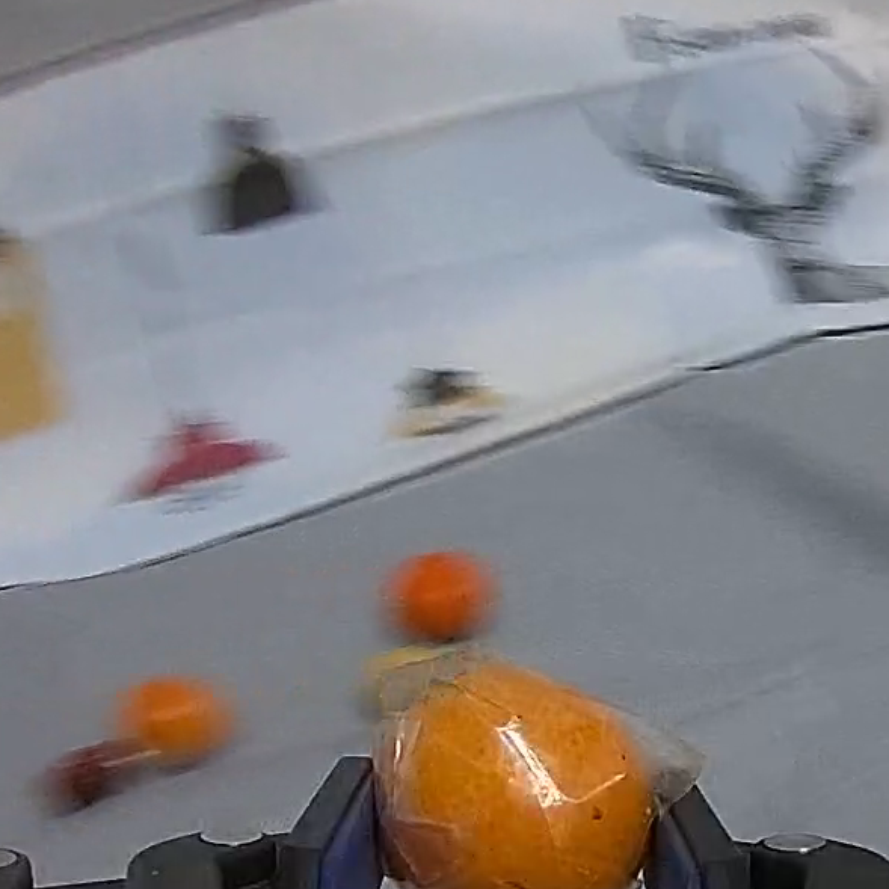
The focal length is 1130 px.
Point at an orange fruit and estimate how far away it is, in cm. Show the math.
Location: (438, 593)
Endpoints: (385, 596), (495, 596)
Apparent span = 495 - 385 = 110 px
Physical span ≈ 4.4 cm
Depth = focal length · physical span / apparent span = 1130 · 4.4 / 110 = 45.2 cm
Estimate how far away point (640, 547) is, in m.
0.481
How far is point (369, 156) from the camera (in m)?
0.613
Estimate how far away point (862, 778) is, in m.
0.357
